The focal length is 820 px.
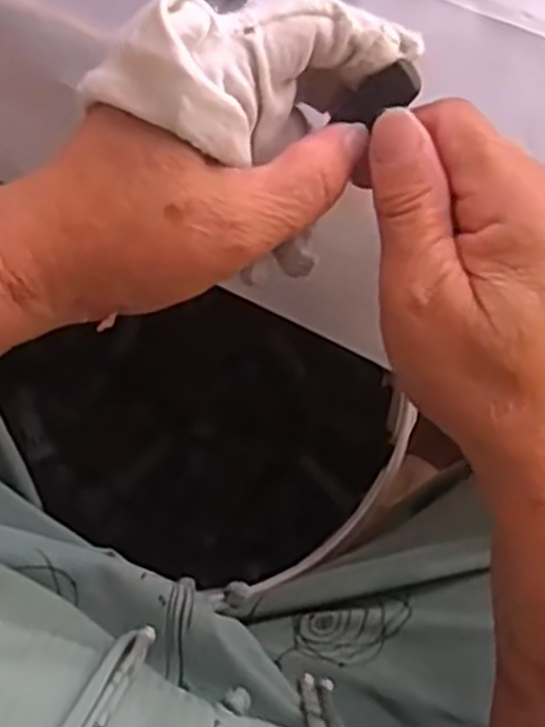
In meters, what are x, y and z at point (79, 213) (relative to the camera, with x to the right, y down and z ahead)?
(-0.052, -0.041, 0.219)

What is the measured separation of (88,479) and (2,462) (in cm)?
5.6

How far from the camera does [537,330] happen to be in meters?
0.224

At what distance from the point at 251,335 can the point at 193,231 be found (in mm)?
300

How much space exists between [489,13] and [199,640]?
297mm

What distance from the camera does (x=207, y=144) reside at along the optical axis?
0.702 ft

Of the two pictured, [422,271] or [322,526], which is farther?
[322,526]

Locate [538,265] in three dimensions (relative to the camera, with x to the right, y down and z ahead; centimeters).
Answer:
(7.2, -2.7, 22.2)

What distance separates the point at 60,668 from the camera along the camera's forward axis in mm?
253

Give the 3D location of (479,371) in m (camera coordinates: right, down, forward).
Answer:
(0.057, 0.002, 0.230)

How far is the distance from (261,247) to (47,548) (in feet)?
0.630

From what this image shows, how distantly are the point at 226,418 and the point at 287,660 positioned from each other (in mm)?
149

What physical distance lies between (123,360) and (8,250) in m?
0.273

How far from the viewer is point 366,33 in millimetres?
228

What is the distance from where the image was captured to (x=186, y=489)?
0.511 m

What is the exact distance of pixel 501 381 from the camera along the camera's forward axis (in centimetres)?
23.0

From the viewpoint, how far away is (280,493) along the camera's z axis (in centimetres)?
52.0

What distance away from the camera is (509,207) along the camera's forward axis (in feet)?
0.727

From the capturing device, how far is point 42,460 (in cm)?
50.5

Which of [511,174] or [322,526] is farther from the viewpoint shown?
[322,526]
